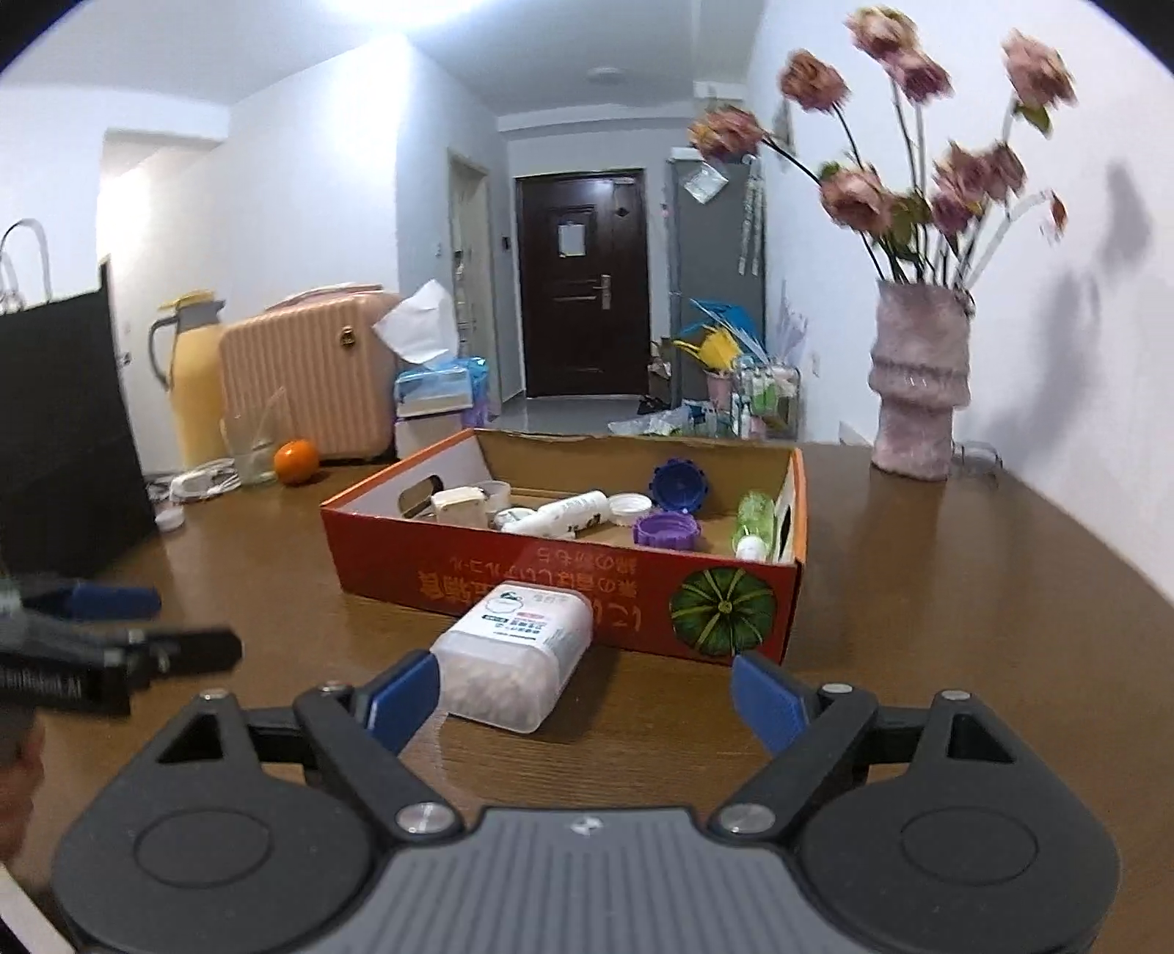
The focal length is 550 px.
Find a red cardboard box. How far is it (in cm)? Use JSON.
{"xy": [658, 601], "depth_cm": 29.6}
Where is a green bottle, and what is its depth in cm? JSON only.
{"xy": [756, 511], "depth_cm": 42.6}
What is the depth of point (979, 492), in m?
0.54
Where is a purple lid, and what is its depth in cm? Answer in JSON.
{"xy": [666, 531], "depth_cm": 42.0}
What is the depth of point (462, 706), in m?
0.26
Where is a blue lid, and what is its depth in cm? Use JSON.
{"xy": [679, 485], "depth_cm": 48.5}
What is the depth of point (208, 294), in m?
0.69
